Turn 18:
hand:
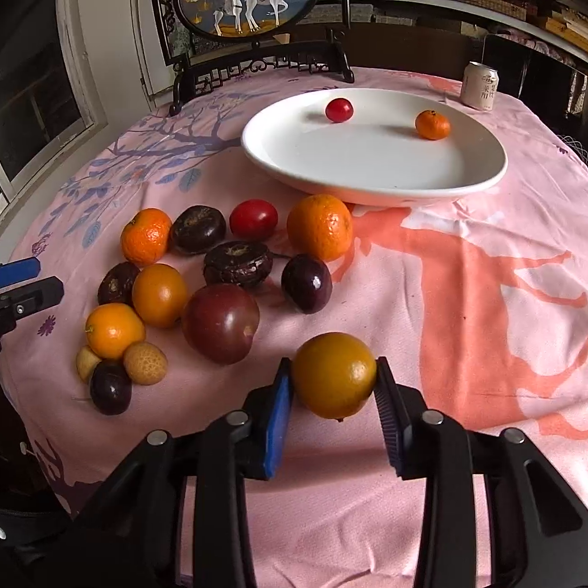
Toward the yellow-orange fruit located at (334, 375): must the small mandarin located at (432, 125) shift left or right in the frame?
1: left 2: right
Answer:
1
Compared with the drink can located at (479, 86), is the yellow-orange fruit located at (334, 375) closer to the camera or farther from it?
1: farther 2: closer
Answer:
2
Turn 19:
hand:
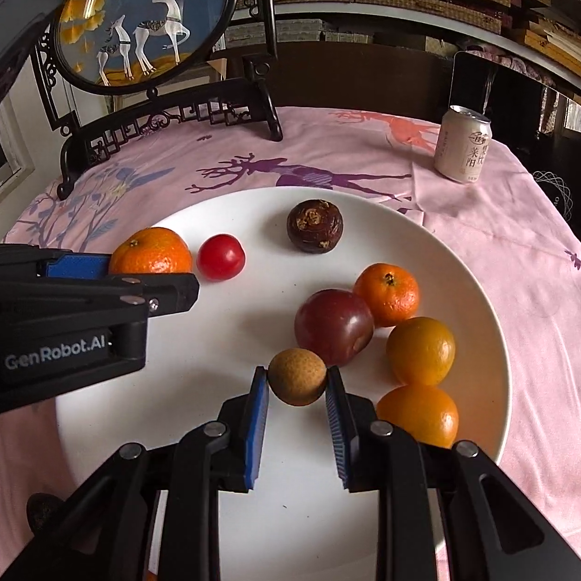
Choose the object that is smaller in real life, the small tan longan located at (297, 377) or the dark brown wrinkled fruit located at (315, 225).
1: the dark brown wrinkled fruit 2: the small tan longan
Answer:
2
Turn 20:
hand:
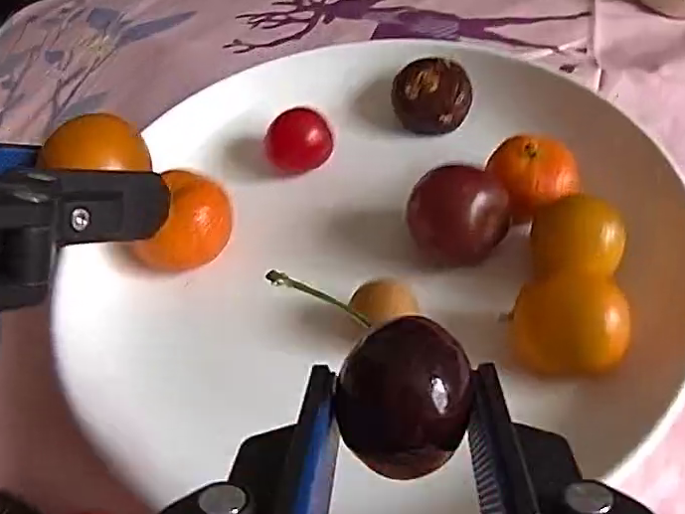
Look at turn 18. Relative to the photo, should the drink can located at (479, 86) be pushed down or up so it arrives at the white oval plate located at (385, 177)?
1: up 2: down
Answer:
2
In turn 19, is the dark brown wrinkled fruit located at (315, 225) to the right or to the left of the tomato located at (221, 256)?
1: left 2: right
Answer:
2
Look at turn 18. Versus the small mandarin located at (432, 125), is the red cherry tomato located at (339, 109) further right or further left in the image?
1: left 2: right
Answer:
1
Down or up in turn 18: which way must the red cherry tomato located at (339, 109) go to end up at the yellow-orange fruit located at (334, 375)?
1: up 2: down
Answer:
2
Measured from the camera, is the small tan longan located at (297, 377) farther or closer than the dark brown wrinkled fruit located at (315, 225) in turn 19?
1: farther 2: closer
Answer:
2
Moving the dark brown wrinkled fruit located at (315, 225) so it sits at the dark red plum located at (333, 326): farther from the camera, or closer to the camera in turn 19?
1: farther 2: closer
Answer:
2
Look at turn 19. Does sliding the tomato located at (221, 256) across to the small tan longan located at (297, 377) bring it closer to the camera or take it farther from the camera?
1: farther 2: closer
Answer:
2
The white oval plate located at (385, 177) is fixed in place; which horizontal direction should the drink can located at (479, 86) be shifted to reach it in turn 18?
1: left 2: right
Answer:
1
